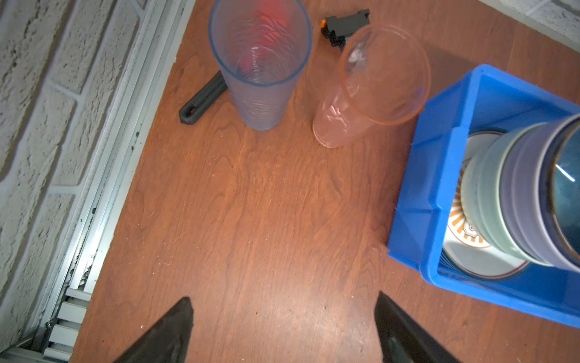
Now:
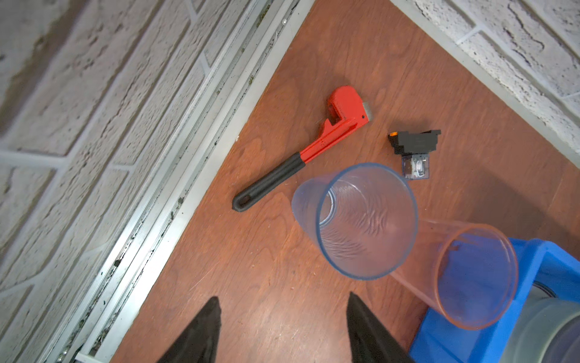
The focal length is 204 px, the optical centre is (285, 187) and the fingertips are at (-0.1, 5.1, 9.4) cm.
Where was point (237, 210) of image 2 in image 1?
[186, 123]
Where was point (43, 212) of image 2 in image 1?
out of view
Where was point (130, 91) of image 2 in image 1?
out of view
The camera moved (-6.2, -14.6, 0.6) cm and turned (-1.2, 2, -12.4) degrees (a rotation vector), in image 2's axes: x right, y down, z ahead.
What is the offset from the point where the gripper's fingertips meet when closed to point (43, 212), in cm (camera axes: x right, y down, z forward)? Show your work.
Same point in image 1: out of view, so can't triangulate
Estimated depth ≈ 15.0 cm
Right of the camera ≈ -17.8 cm
Down from the camera ≈ 1.6 cm
From the fingertips = (right, down, depth) - fingertips = (-17.8, 1.6, 15.0) - (-0.1, 5.1, 9.4) = (-17.7, -3.5, 5.6) cm
Between the fingers? no
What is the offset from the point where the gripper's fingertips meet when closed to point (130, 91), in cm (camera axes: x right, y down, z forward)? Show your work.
Same point in image 1: out of view, so can't triangulate
Estimated depth ≈ 16.8 cm
Right of the camera ≈ -12.7 cm
Down from the camera ≈ -7.5 cm
From the fingertips = (right, down, depth) - fingertips = (-12.7, -7.5, 16.8) - (-0.1, 5.1, 9.4) = (-12.6, -12.6, 7.4) cm
Between the fingers? no
